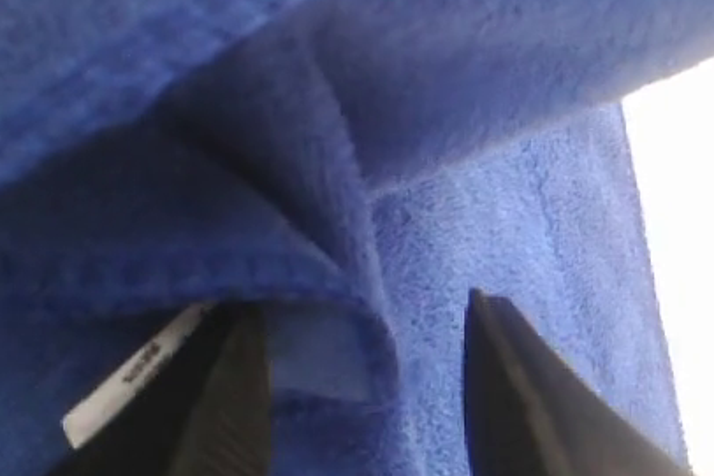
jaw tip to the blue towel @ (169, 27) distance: 6 centimeters
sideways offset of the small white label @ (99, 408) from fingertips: 3 centimeters to the left
